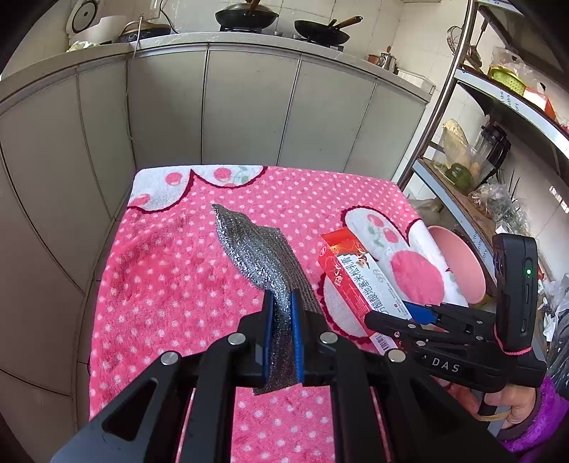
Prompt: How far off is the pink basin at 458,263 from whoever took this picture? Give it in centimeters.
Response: 46.0 cm

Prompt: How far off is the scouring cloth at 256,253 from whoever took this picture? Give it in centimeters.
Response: 12.9 cm

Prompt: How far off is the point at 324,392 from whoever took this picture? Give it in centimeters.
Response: 16.6 cm

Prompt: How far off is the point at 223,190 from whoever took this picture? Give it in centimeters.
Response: 32.0 cm

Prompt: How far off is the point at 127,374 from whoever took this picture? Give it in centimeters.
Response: 13.2 cm

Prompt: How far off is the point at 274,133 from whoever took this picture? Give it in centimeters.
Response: 97.6 cm

